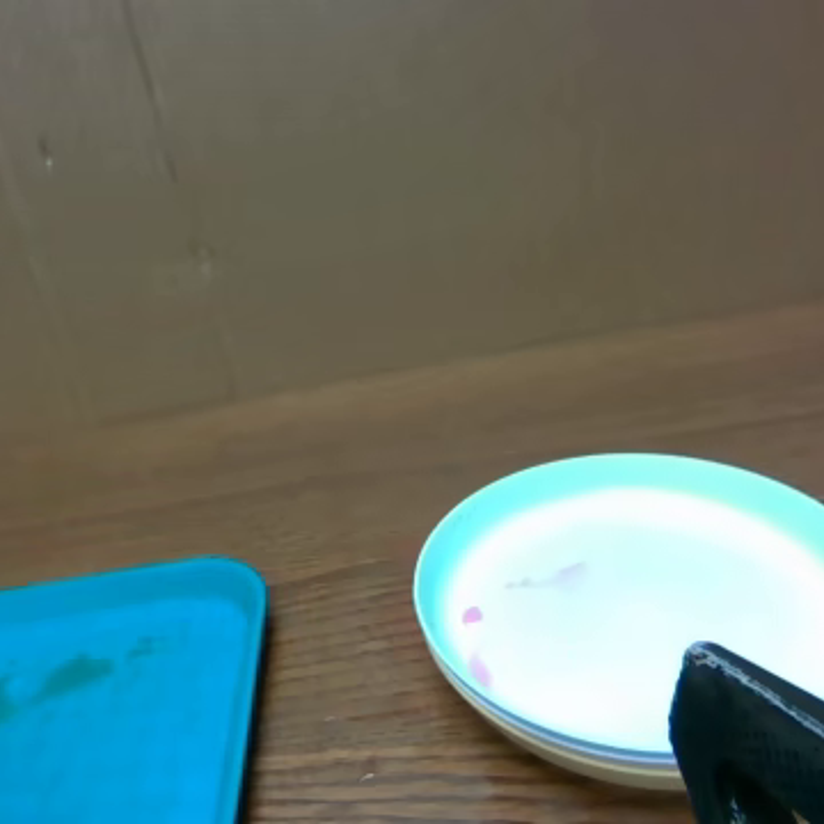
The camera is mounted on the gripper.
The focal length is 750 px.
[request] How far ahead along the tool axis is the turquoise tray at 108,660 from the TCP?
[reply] Approximately 0.219 meters
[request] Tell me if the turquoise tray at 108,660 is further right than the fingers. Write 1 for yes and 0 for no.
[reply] 0
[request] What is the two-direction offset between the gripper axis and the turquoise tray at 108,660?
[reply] Left 0.106 meters, down 0.203 meters
